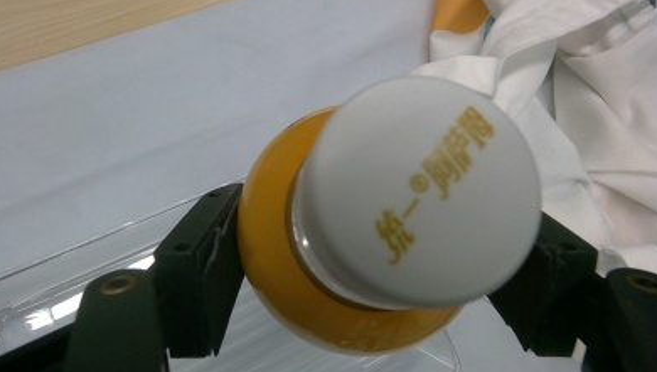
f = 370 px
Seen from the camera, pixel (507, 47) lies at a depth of 23 centimeters.
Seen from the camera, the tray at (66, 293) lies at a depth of 25 centimeters.
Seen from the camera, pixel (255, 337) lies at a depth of 27 centimeters.
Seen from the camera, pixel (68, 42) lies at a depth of 28 centimeters.
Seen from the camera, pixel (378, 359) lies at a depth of 28 centimeters.
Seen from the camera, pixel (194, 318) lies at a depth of 7 centimeters.
